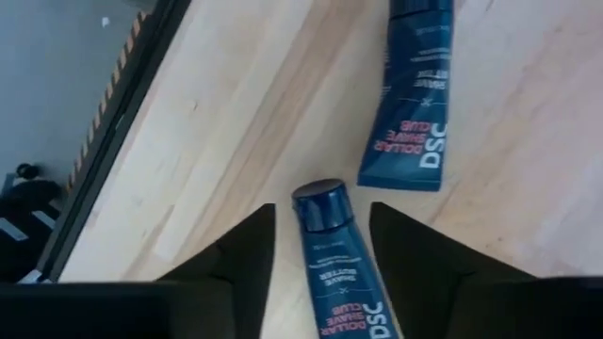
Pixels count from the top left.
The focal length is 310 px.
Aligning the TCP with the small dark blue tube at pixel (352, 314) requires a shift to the right.
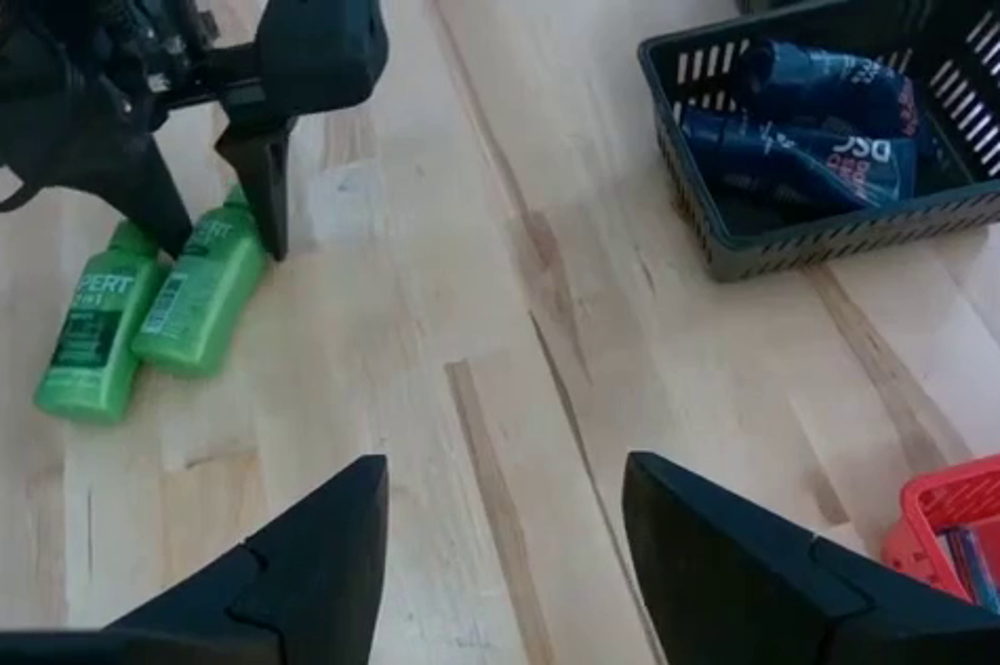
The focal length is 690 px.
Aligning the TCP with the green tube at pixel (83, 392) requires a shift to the left.
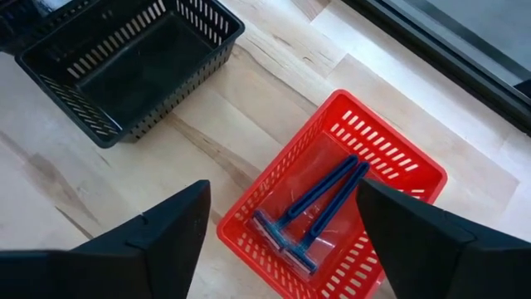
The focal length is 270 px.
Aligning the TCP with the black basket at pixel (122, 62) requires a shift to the left.
